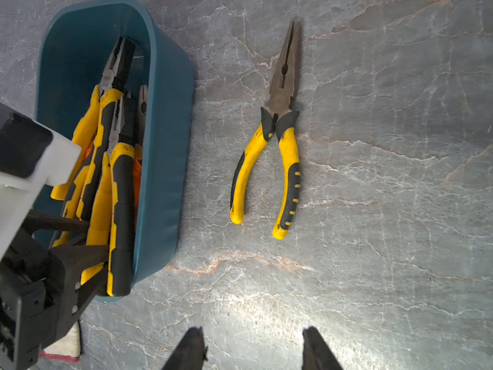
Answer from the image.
To point my fingers straight at the dark teal storage box at (166, 131), up or down in my image?
up
What's the left-right separation from the fingertips to the dark teal storage box at (166, 131) (m)? Digits only. Count right as positive.
-0.074
